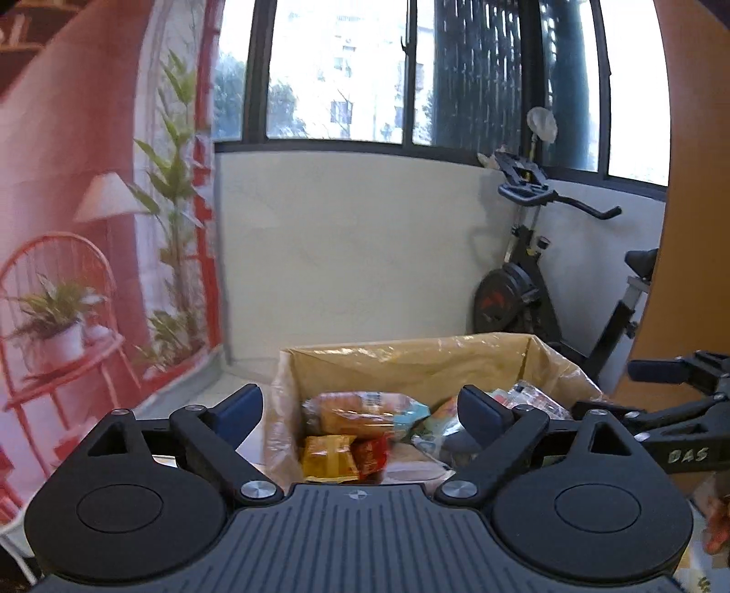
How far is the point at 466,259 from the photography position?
1656mm

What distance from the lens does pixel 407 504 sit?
0.183ft

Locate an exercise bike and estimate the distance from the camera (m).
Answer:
(539,283), 1.209 m

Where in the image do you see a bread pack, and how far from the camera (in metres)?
(351, 411), 0.290 metres

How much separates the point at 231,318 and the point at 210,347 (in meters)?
0.288

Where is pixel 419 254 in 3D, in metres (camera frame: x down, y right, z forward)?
(-0.258, 0.291, 1.603)

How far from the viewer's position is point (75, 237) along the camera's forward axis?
63.2 centimetres

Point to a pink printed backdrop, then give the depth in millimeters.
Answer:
(91,228), 679 millimeters

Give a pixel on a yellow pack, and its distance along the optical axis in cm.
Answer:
[329, 459], 24.6 cm

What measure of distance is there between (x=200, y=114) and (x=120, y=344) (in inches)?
32.22

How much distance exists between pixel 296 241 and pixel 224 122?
2.259ft

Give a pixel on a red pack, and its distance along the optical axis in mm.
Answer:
[372, 454], 261 mm

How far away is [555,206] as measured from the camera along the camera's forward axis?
134.9cm

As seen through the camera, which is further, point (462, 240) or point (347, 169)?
point (462, 240)

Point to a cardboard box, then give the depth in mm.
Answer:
(411, 361), 355 mm

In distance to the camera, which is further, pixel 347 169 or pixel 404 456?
pixel 347 169

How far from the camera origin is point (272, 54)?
1.248m

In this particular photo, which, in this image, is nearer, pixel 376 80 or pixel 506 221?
pixel 376 80

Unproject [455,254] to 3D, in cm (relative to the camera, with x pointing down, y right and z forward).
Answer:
(-26.7, 47.5, 163.3)

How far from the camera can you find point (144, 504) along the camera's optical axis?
48mm

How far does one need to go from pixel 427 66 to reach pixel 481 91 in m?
0.328

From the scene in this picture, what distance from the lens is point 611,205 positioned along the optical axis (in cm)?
101.1

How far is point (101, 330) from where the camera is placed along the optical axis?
75.9 centimetres
